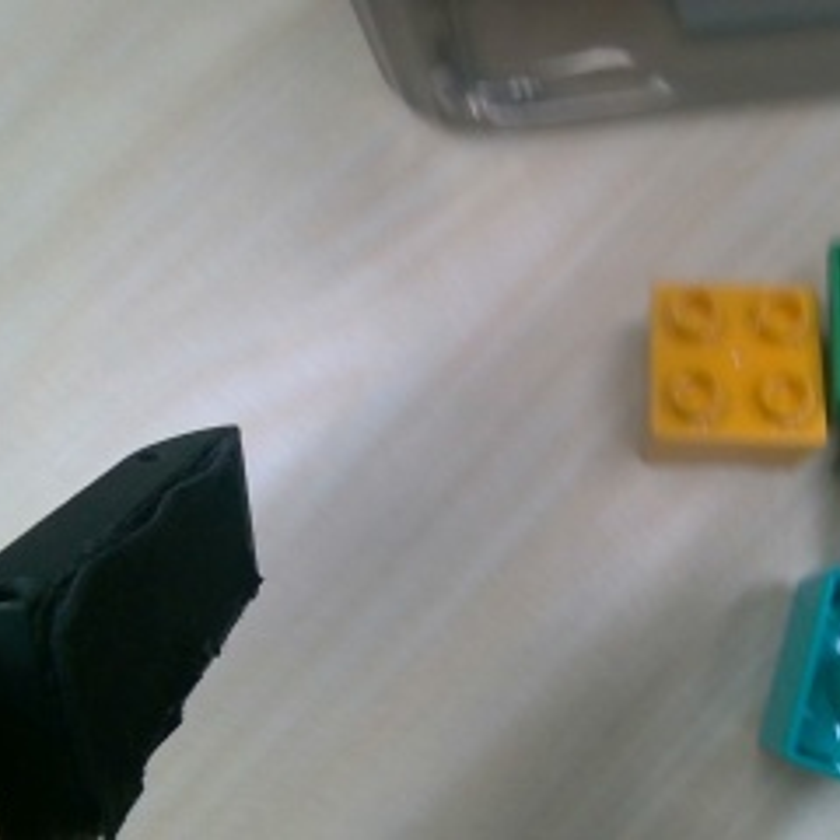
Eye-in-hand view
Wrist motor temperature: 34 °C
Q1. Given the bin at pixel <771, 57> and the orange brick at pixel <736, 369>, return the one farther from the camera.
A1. The bin.

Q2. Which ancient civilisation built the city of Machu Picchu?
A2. The Inca civilisation built Machu Picchu.

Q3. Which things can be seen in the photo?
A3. Toy bricks, a see-through container, a black gripper finger, a pale surface

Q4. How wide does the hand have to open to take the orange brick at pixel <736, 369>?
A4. 3.1 centimeters.

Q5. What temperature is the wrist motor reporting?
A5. 34 °C

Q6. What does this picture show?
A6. A dark gripper finger reaches over a pale, wood-grained surface with a few colourful toy bricks and the edge of a clear grey container.

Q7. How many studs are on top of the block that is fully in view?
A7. Four

